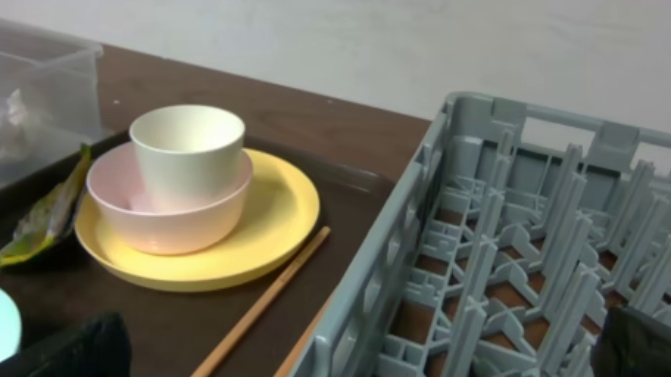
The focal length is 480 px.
Operator: Which side edge of the frame is the white cup closest to: left or right?
Robot: left
Operator: Swiping the white cup away from the gripper: right or left, from the camera's view?
Robot: left
Operator: Suppose two grippers wait at opposite side edges of the image. Which one, left or right, has the longer reach to the pink bowl at (161, 233)?
Robot: right
